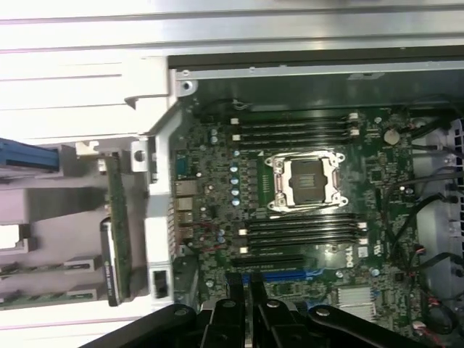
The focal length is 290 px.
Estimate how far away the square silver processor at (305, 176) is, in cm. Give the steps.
True size ~ 7.2 cm
Edges: (304, 152), (308, 209)
Apparent size = sqrt((308 - 304)**2 + (209 - 152)**2) = 57 px
Distance from the camera = focal length * true size / apparent size = 290 * 7.2 / 57 = 36.6 cm
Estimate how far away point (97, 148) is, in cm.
25.3
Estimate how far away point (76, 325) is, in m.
0.368
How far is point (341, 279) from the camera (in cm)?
36.2
